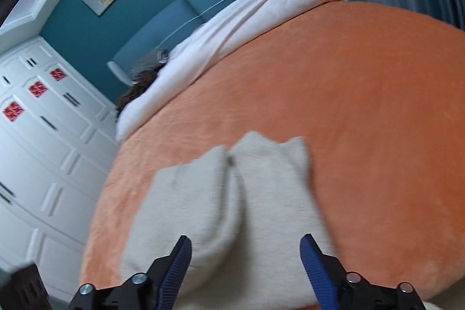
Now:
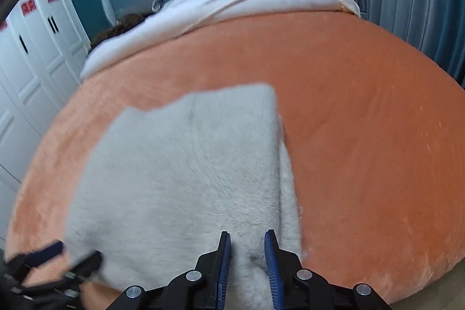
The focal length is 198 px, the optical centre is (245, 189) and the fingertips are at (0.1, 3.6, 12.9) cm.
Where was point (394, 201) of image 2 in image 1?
[424, 185]
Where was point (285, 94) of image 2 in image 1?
[303, 113]
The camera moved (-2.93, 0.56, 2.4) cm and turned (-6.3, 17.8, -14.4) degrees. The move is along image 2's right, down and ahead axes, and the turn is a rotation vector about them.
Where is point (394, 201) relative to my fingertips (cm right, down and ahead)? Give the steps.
Match in image 1: (424, 185)
Lens distortion: too large to triangulate
Estimated depth ≈ 17.3 cm
Right of the camera ≈ 16.4 cm
Down from the camera ≈ 1.3 cm
From the fingertips = (right, down, depth) − fingertips = (16.4, 1.3, 17.3) − (0.1, 3.6, 12.9) = (16.3, -2.3, 4.4) cm
Would the fingertips close on that exact spot? no
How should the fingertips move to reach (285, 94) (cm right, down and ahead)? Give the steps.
Match in image 1: (303, 113)
Lens distortion: too large to triangulate
Estimated depth ≈ 28.3 cm
Right of the camera ≈ 6.3 cm
Down from the camera ≈ -14.9 cm
From the fingertips = (right, down, depth) − fingertips = (6.3, -14.9, 28.3) − (0.1, 3.6, 12.9) = (6.2, -18.5, 15.4) cm
Would the fingertips close on that exact spot? no
